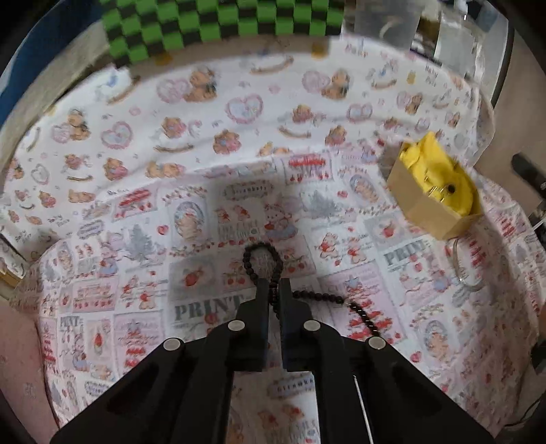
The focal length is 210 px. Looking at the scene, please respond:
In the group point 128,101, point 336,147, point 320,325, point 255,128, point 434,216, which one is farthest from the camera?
point 336,147

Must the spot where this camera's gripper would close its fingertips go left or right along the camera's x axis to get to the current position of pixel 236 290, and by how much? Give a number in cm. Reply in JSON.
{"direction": "left", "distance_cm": 2.6}

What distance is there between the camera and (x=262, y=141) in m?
0.218

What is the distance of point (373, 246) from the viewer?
168 mm

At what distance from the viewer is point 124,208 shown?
0.167 meters

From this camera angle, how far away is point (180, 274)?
0.502 ft

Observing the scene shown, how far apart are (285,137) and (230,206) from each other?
0.342ft

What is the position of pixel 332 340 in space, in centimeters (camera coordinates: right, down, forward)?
(2.2, 4.1, 6.8)

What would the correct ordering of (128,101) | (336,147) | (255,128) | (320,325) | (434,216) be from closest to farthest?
(320,325) → (128,101) → (434,216) → (255,128) → (336,147)

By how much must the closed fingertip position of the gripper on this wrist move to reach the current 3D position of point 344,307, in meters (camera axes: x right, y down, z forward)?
(0.054, 0.022, 0.011)

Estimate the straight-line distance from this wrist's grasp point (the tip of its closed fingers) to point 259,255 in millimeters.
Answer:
39

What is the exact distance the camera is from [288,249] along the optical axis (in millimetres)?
168

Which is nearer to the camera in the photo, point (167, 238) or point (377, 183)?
point (167, 238)

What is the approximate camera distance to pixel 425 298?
0.452 feet

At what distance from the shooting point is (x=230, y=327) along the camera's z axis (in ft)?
0.252

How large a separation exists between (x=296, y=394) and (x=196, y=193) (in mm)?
179

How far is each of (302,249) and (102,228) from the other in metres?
0.197

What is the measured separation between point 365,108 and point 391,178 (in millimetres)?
89

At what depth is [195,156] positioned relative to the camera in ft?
0.683

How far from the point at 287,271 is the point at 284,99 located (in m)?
0.161

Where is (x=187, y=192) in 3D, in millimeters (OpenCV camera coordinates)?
(-77, -34, 176)

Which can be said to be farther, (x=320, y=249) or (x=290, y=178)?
(x=290, y=178)

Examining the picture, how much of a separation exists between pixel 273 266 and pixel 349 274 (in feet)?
0.198

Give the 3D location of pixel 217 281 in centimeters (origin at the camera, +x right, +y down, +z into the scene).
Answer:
(-4.1, 3.9, 15.0)

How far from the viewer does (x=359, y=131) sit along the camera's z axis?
0.230 metres

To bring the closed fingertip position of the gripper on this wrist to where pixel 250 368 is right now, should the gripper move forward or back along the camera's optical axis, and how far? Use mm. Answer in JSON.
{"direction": "back", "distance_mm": 65}
